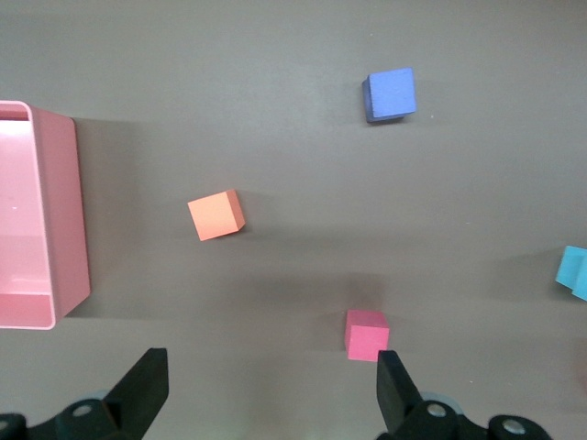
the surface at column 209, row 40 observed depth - 53.0 cm
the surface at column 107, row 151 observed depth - 56.5 cm
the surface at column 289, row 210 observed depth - 57.4 cm
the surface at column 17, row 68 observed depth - 54.6 cm
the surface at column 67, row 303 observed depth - 54.2 cm
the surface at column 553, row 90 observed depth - 52.7 cm
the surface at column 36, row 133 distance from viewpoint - 46.8 cm
